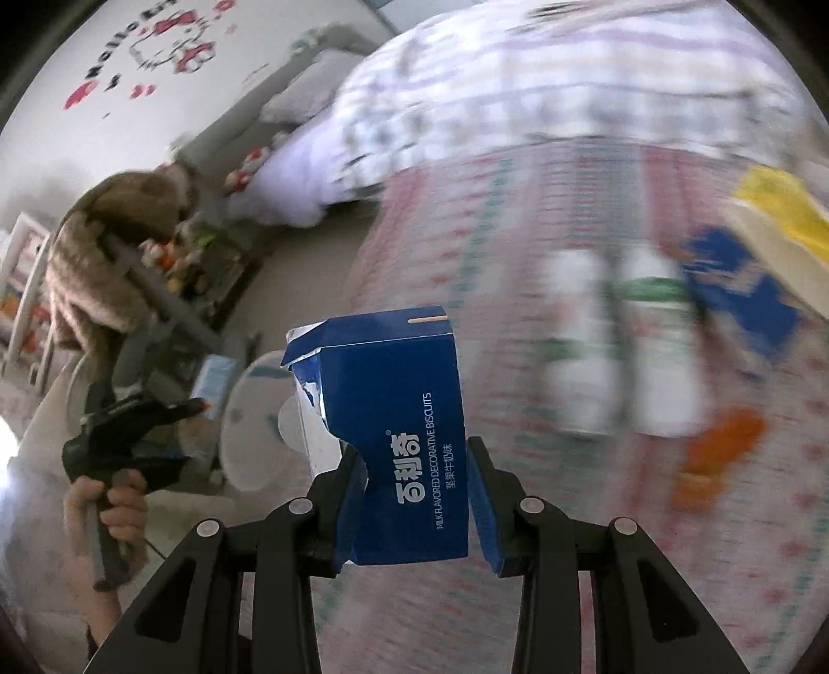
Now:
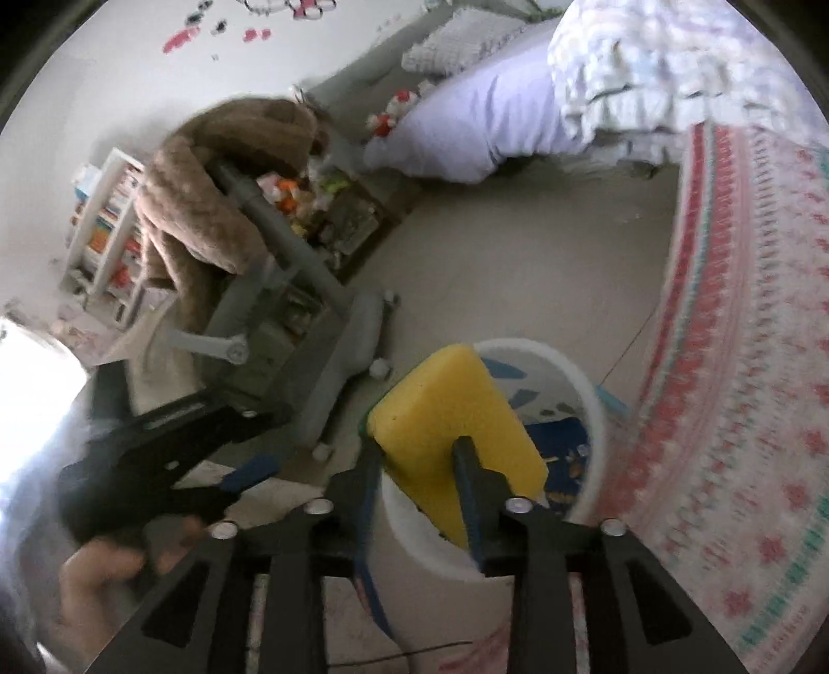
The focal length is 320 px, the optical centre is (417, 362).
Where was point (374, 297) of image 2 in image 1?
[240, 338]
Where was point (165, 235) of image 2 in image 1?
[71, 304]
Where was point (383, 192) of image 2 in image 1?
[246, 239]
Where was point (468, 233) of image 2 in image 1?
[311, 271]
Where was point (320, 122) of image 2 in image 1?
[191, 179]
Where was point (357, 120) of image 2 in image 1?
[221, 177]
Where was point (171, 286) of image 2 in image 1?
[79, 348]
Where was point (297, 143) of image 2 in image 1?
[166, 214]
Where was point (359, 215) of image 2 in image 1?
[227, 264]
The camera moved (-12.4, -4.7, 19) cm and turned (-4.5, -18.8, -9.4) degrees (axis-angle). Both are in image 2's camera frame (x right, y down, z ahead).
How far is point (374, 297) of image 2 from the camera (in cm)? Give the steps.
Same point in image 1: (240, 338)
Lens distortion: too large to triangulate
Depth by eye ≈ 102.8 cm
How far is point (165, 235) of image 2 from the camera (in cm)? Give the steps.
Same point in image 1: (71, 304)
Lens distortion: too large to triangulate
Depth by eye ≈ 53.2 cm
